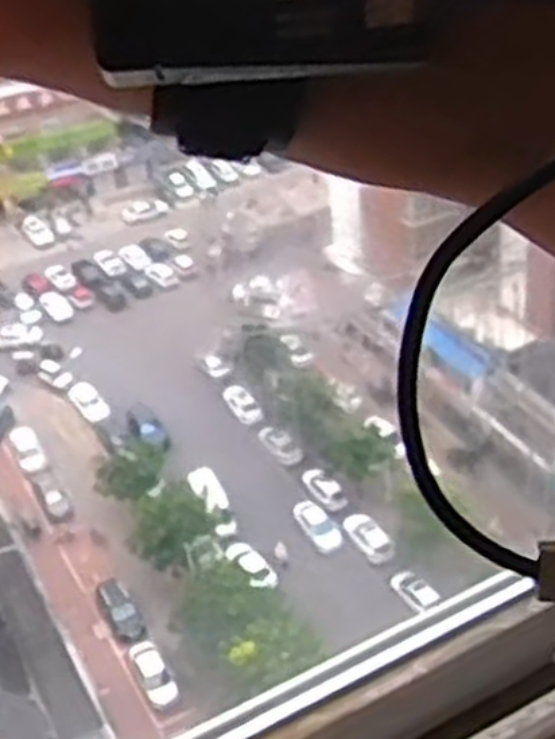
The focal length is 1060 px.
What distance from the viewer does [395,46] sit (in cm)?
21.8

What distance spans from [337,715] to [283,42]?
42.2 centimetres

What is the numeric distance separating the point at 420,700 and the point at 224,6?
1.472 ft

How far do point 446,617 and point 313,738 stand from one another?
0.324 feet

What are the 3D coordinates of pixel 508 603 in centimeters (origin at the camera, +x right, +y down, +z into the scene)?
(13.0, 13.2, 58.7)

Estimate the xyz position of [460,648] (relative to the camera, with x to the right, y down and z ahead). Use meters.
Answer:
(0.101, 0.155, 0.578)

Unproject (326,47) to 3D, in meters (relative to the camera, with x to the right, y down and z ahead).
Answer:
(0.010, -0.064, 0.215)

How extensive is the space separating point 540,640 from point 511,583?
3.7cm

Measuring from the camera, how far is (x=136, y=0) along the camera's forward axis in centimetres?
20.2

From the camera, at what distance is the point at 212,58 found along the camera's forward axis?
211mm

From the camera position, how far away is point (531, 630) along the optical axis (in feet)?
1.93

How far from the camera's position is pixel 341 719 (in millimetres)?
553

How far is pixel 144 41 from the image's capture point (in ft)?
0.68

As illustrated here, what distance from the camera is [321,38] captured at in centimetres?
21.3

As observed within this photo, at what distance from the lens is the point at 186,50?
209 millimetres

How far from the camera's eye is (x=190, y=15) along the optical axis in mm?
205
